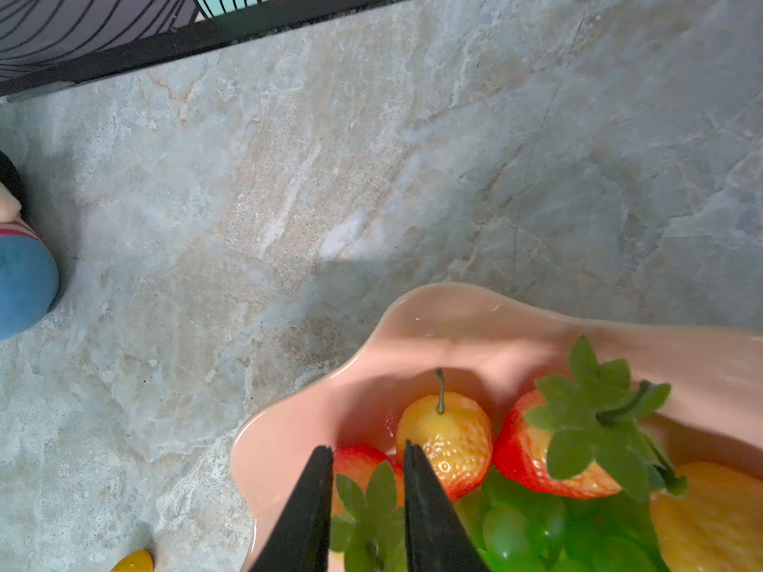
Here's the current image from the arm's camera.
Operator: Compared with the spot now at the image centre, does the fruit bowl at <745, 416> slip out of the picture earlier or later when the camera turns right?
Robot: Later
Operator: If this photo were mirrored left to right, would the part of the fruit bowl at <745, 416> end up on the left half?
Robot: Yes
